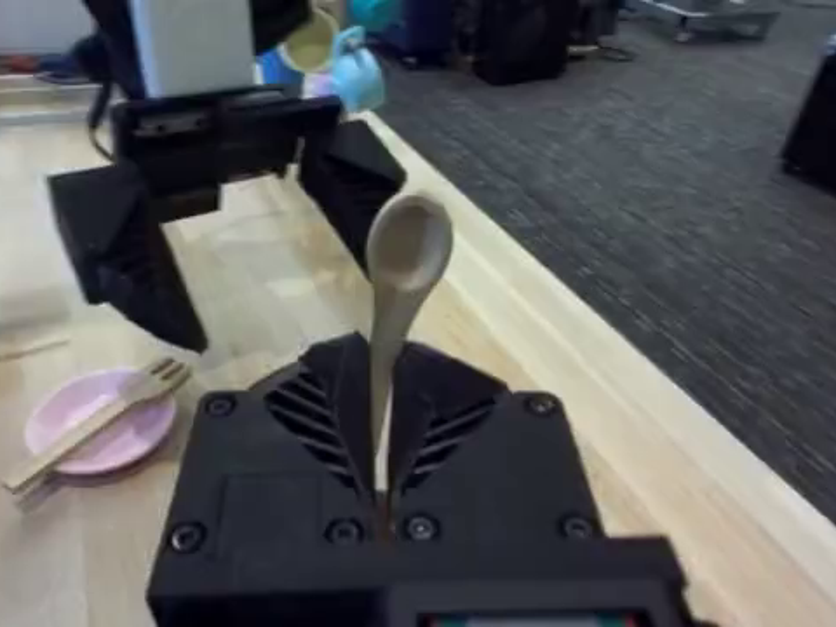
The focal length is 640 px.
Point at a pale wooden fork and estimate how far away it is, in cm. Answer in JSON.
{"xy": [164, 375], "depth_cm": 37.8}
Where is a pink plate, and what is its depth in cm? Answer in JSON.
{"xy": [133, 436], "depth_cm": 35.2}
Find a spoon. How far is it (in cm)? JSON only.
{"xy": [411, 227], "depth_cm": 18.0}
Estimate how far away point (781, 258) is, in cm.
227.7
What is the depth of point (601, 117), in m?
3.419
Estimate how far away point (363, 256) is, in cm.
34.2
